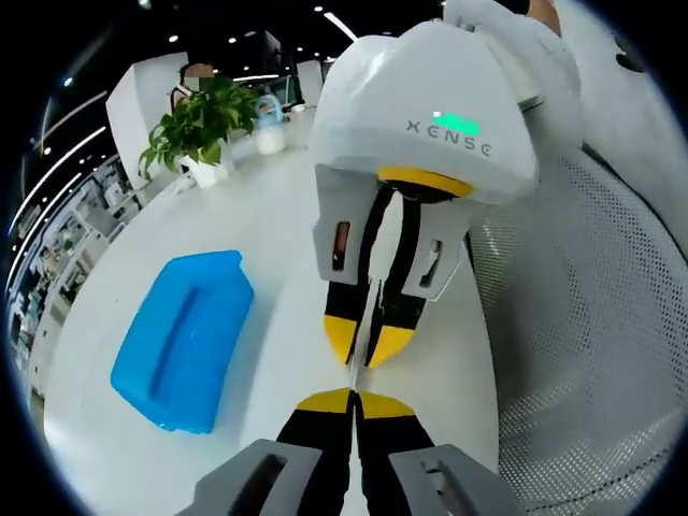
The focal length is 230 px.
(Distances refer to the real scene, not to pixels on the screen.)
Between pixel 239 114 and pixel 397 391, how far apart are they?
0.676 metres

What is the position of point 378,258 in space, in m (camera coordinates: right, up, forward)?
(0.024, 0.022, 0.240)

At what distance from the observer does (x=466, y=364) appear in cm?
15.3

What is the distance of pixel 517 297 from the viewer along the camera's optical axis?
183mm

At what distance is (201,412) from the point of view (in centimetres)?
12.2

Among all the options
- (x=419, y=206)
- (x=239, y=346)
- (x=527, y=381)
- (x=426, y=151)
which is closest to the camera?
(x=426, y=151)

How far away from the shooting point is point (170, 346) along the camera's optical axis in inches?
7.24

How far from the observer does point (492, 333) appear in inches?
6.76

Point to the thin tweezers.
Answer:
(362, 337)

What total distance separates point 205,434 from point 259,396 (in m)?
0.068

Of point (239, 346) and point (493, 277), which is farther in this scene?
point (493, 277)

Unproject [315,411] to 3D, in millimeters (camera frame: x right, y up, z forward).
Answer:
(-17, -54, 81)

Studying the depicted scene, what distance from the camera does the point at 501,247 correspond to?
21.8cm

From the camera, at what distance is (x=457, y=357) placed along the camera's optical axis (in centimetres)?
15.9

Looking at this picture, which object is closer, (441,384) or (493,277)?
(441,384)

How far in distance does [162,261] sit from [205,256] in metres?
0.223

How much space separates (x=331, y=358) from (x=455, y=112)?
0.173 meters

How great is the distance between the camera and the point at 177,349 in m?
0.182
